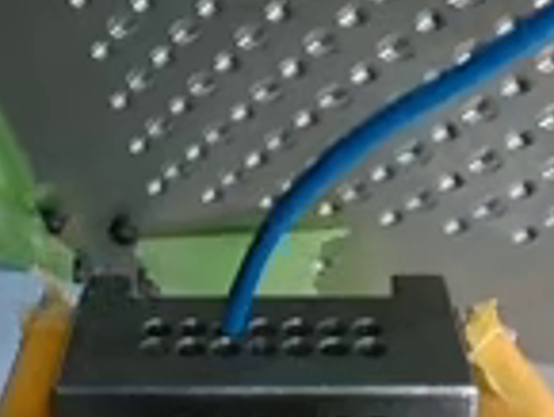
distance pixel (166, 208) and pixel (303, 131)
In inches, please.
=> 2.9 in
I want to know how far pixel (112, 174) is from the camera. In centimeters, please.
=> 39.0 cm
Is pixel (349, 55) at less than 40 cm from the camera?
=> Yes
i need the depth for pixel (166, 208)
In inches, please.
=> 15.6 in
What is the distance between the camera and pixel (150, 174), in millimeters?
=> 383 mm
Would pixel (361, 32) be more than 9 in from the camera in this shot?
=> Yes
